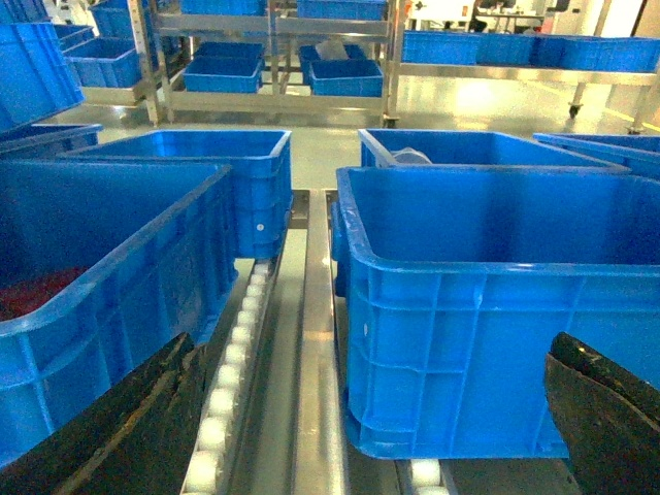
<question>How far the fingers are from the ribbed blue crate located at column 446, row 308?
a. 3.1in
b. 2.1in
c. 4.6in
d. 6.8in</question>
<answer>d. 6.8in</answer>
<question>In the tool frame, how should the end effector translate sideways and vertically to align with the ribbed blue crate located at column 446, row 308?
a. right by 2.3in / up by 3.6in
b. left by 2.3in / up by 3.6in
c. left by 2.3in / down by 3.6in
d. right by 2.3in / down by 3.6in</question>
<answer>d. right by 2.3in / down by 3.6in</answer>
